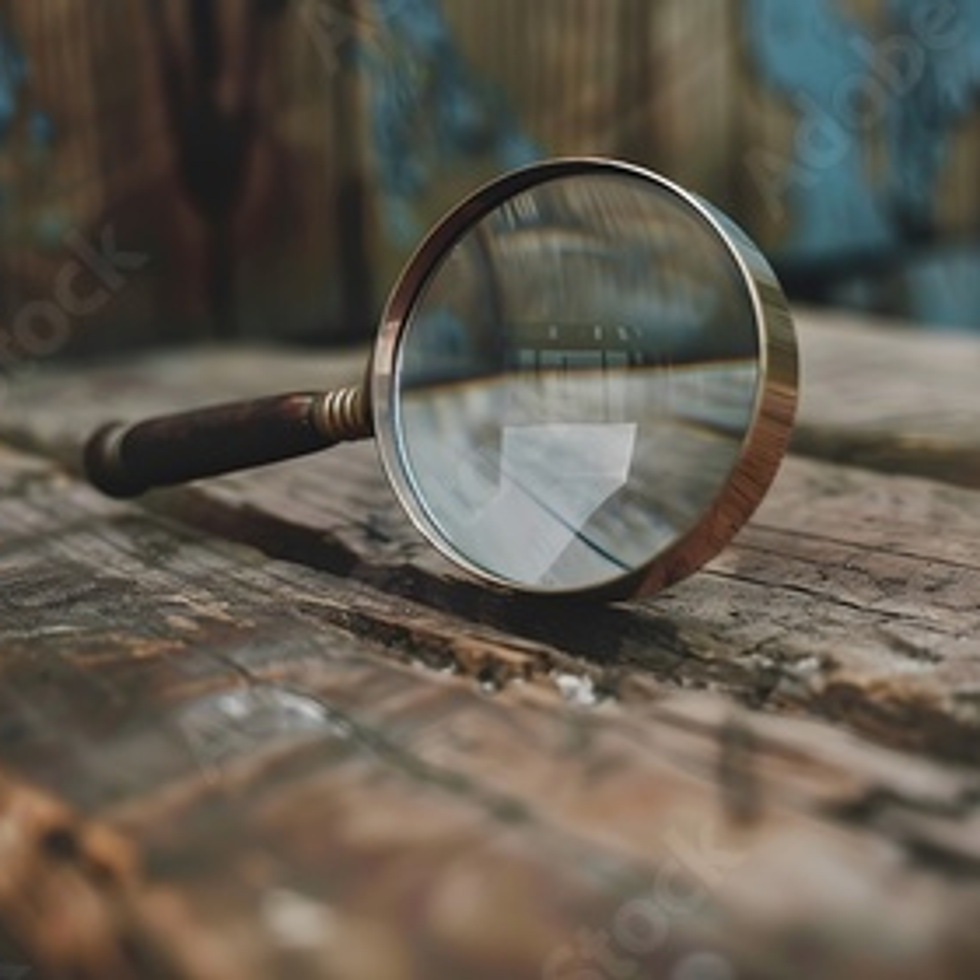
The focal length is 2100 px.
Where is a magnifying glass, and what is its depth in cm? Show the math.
Pixel: (540, 390)
Edges: (85, 474), (792, 341)
Span in pixels = √((792 - 85)² + (474 - 341)²) = 719 px
Physical span ≈ 14.0 cm
Distance = focal length × physical span / span in pixels = 2100 × 14.0 / 719 = 40.9 cm
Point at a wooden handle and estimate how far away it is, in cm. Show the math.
Pixel: (211, 442)
Edges: (85, 467), (365, 432)
Span in pixels = √((365 - 85)² + (467 - 432)²) = 282 px
Physical span ≈ 6.0 cm
Distance = focal length × physical span / span in pixels = 2100 × 6.0 / 282 = 44.7 cm
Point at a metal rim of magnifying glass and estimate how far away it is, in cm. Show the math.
Pixel: (754, 439)
Edges: (390, 295), (782, 460)
Span in pixels = √((782 - 390)² + (460 - 295)²) = 425 px
Physical span ≈ 7.5 cm
Distance = focal length × physical span / span in pixels = 2100 × 7.5 / 425 = 37.1 cm
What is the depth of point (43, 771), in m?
0.333
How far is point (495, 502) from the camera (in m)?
0.412
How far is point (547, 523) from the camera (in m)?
0.406
